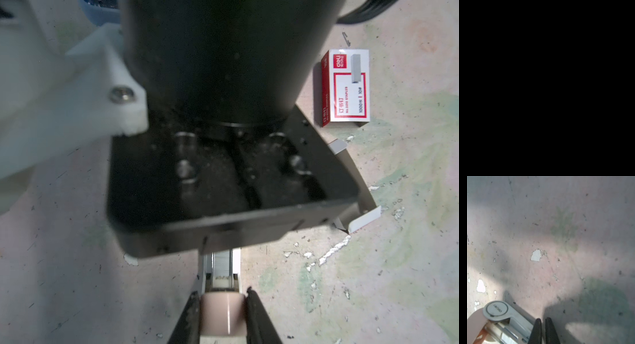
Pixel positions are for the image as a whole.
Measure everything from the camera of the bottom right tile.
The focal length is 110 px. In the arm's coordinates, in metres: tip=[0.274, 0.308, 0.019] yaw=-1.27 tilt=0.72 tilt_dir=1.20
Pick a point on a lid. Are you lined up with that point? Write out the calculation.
Lid: at (469, 329)
Going straight down, the gripper lands at: (544, 320)
Gap right in the picture ≈ -0.042 m
Gap up in the picture ≈ 0.000 m
Picture right, in the arm's axes = (cos(yaw), sin(yaw)) = (cos(-1.27), sin(-1.27)) = (0.296, -0.955)
Picture up, in the arm's axes = (-sin(yaw), cos(yaw)) = (0.955, 0.296)
Move = gap right * picture right + gap up * picture up = -0.042 * (0.296, -0.955) + 0.000 * (0.955, 0.296) = (-0.012, 0.040) m
Goal = tip + move = (0.274, 0.308) + (-0.012, 0.040) = (0.262, 0.348) m
Distance to move = sqrt((-0.012)^2 + 0.040^2) = 0.042 m
Lined up (within 0.02 m)? 0.042 >= 0.02, so no
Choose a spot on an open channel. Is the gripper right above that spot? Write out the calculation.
Open channel: at (514, 328)
Going straight down, the gripper lands at: (544, 320)
Gap right in the picture ≈ -0.023 m
Gap up in the picture ≈ -0.006 m
Picture right, in the arm's axes = (cos(yaw), sin(yaw)) = (cos(-1.27), sin(-1.27)) = (0.296, -0.955)
Picture up, in the arm's axes = (-sin(yaw), cos(yaw)) = (0.955, 0.296)
Move = gap right * picture right + gap up * picture up = -0.023 * (0.296, -0.955) + (-0.006) * (0.955, 0.296) = (-0.013, 0.020) m
Goal = tip + move = (0.274, 0.308) + (-0.013, 0.020) = (0.261, 0.328) m
Distance to move = sqrt((-0.013)^2 + 0.020^2) = 0.024 m
Lined up (within 0.02 m)? 0.024 >= 0.02, so no
